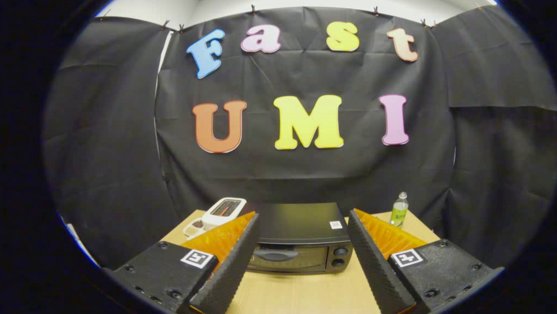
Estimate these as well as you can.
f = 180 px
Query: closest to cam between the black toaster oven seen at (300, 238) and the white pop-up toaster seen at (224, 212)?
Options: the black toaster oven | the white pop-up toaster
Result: the black toaster oven
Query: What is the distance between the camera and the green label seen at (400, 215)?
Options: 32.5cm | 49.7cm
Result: 49.7cm
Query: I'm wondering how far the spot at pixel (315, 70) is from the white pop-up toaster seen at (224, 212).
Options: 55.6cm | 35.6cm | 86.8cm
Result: 86.8cm
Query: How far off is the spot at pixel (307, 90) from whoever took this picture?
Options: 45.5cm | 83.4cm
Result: 83.4cm
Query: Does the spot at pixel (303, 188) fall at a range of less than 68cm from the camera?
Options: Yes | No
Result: No
